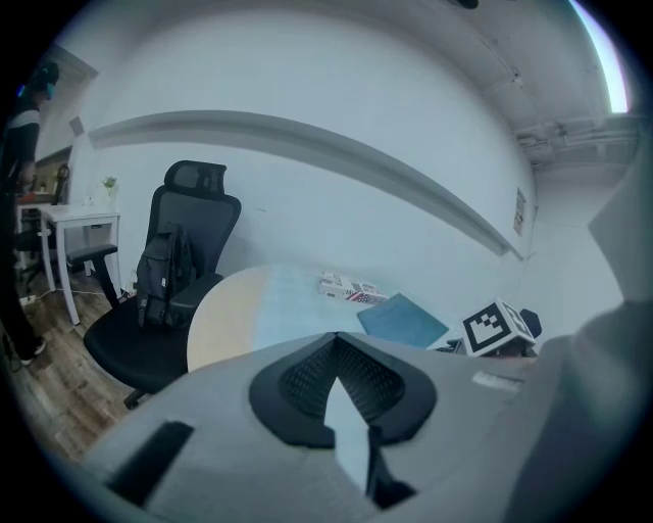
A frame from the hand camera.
As far as I can tell, the notebook @ (403, 320) is 36.2 cm from the camera.
The Euclidean distance from the point at (411, 192) to the notebook @ (403, 320) measures 97.0 cm.
The range from the camera to the point at (411, 192) is 97.6 cm.
The range from the camera to the point at (419, 141) is 74.9 cm.
